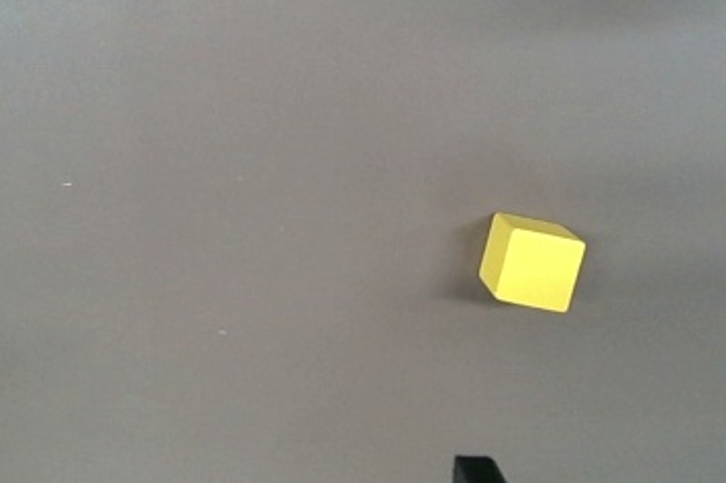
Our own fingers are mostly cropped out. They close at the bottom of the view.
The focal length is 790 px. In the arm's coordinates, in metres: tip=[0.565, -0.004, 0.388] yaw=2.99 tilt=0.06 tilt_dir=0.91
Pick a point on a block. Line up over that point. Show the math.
Block: pixel (531, 261)
Where the gripper would land: (276, 179)
Gap right in the image ≈ 0.166 m
Gap up in the image ≈ -0.047 m
Image right, in the arm's axes = (cos(yaw), sin(yaw)) = (cos(2.99), sin(2.99)) = (-0.989, 0.151)
Image up, in the arm's axes = (-sin(yaw), cos(yaw)) = (-0.151, -0.989)
Move = gap right × image right + gap up × image up = 0.166 × (-0.989, 0.151) + (-0.047) × (-0.151, -0.989) = (-0.157, 0.072) m
Target = tip + move = (0.565, -0.004) + (-0.157, 0.072) = (0.408, 0.068) m
Distance to move = √((-0.157)² + 0.072²) = 0.173 m
Lined up to begin with (within 0.02 m)? 0.173 ≥ 0.02, so no
